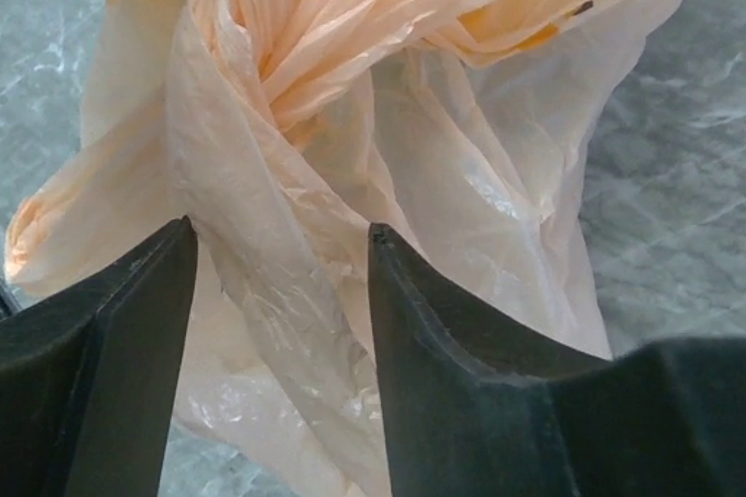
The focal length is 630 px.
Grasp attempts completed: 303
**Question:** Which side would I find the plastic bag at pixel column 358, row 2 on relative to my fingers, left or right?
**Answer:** Right.

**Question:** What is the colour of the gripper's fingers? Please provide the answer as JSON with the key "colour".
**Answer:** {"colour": "black"}

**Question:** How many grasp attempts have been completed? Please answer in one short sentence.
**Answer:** A total of 303 grasp attempts have been completed.

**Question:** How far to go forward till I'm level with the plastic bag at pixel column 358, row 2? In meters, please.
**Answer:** 0.028 m.

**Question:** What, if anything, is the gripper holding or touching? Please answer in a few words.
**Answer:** A thin, crumpled plastic bag

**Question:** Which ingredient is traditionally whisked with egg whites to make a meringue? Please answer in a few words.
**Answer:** Sugar

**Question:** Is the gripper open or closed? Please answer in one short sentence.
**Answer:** The gripper is open.

